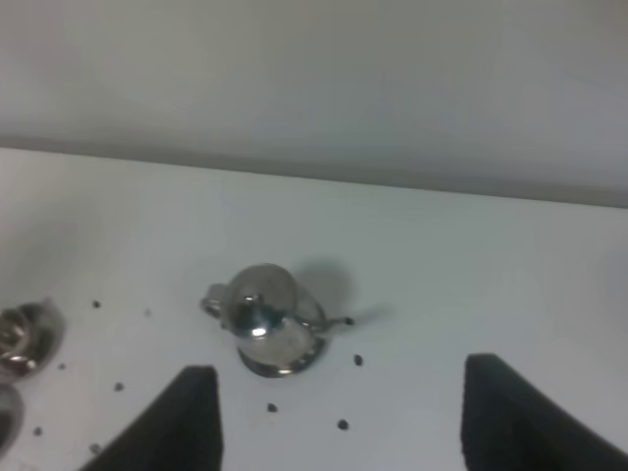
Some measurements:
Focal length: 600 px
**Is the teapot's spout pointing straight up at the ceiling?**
No, it points sideways.

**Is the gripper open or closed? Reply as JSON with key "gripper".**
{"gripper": "open"}

**Along the viewing direction, how far away is the point at column 409, row 392?**
approximately 542 mm

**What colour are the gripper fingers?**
Black.

**Which would the camera see as farther away: the point at column 263, row 438 or the cups located at column 23, row 333?**
the cups located at column 23, row 333

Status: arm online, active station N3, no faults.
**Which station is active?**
N3

**is the teapot located at column 266, row 329 closer than 730 mm to the camera
(Y/N)**
Y

